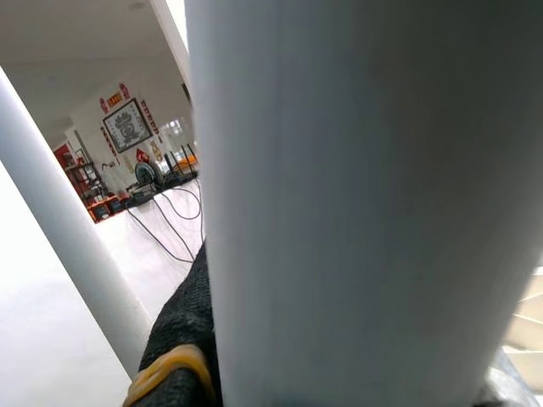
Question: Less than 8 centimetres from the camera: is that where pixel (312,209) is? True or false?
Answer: True.

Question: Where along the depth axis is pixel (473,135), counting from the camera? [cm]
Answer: I'd say 4.7 centimetres.

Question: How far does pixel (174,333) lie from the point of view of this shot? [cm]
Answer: About 6.6 centimetres.

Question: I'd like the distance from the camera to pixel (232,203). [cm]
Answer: That's 5.1 centimetres.

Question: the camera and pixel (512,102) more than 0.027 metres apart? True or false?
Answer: True.

